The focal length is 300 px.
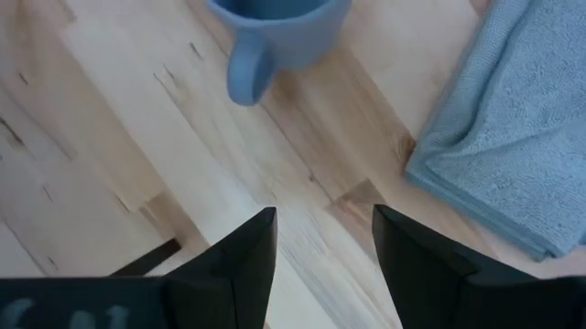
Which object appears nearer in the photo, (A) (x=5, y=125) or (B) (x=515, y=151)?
(B) (x=515, y=151)

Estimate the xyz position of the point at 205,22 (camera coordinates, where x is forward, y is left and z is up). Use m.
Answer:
(0.225, 0.069, 0.111)

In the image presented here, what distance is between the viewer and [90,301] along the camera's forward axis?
0.04 metres

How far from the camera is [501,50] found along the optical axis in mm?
195

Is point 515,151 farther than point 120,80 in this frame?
No

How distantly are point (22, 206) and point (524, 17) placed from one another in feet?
1.32

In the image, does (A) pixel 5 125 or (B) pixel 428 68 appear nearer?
(B) pixel 428 68

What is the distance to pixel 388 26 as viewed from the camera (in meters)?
0.22

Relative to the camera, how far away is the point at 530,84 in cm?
19.5

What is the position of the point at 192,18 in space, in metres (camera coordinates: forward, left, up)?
(0.225, 0.079, 0.114)

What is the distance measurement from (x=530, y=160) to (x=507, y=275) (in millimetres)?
181

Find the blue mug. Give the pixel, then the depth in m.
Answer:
(274,26), 0.127 m

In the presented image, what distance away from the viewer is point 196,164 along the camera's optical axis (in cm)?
23.1

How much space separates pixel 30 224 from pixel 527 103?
1.272ft

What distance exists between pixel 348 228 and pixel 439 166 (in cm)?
7.9

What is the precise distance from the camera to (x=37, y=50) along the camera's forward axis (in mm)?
235

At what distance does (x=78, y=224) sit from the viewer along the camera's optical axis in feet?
0.79

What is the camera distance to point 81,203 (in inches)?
9.44
